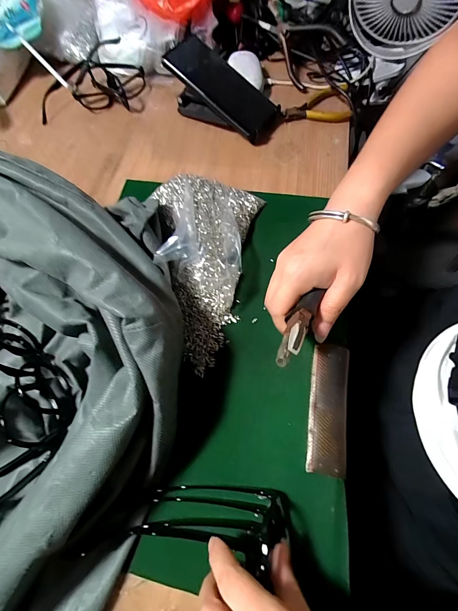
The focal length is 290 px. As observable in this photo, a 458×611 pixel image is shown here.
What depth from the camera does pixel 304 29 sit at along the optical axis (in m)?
0.43

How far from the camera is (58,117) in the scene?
0.46m

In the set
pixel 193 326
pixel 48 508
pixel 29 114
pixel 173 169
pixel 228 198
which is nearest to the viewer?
pixel 48 508

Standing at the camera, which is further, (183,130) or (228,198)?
(183,130)

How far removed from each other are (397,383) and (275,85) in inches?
19.22

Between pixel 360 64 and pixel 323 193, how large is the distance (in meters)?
0.26

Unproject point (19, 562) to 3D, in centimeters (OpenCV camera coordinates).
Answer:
(-14.0, 17.1, 19.0)

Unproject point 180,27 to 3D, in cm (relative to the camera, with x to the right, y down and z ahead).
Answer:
(-7.9, -45.6, 46.8)

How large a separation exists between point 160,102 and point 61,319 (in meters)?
0.44

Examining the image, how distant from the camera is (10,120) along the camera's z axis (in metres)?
0.50

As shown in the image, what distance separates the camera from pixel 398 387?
332 millimetres

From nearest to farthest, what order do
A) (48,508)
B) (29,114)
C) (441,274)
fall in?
1. (48,508)
2. (29,114)
3. (441,274)

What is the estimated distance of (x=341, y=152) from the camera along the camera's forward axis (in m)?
0.41

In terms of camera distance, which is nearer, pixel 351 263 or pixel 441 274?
pixel 351 263

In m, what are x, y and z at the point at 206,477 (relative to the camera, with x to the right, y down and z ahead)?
(-0.021, 0.157, 0.262)

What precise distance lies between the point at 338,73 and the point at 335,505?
0.58 metres

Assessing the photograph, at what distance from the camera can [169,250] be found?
28.0 centimetres

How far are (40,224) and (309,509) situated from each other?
332 millimetres

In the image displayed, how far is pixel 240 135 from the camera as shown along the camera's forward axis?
422 millimetres

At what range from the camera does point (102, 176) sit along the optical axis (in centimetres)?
42.5

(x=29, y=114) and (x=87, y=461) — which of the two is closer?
(x=87, y=461)

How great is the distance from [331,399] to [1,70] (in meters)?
0.71

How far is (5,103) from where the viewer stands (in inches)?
19.73
